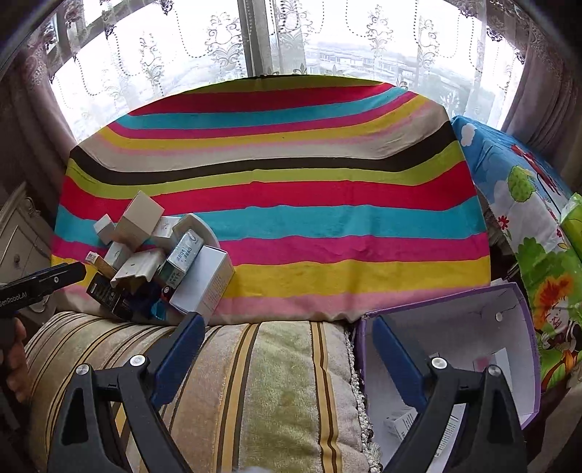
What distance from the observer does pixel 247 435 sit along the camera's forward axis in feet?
0.336

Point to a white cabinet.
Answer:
(18, 237)

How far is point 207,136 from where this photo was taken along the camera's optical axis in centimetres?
48.5

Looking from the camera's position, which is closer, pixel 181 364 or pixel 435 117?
pixel 181 364

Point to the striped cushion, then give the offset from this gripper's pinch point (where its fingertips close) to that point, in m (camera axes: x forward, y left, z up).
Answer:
(276, 385), offset (0.008, 0.009, -0.058)

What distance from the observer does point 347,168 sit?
15.16 inches

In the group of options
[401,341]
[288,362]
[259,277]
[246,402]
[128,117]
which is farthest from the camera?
[128,117]

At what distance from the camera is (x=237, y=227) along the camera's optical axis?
12.25 inches

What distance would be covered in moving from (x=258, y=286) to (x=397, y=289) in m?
0.163

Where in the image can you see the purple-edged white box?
(473, 349)

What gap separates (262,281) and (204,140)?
41.6 centimetres

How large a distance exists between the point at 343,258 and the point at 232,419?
211mm

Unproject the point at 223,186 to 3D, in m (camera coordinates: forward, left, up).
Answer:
(0.374, 0.113, 0.113)

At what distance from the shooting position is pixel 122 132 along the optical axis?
1.414 feet

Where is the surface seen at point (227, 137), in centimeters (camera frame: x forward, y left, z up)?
(48.3, 14.6, 27.6)

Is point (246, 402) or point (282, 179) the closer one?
point (246, 402)

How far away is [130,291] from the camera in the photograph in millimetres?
227

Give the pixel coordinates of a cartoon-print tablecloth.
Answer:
[527,203]

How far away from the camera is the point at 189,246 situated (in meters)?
0.227

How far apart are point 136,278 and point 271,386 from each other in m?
0.204

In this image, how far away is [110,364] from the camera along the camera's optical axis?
13.7cm
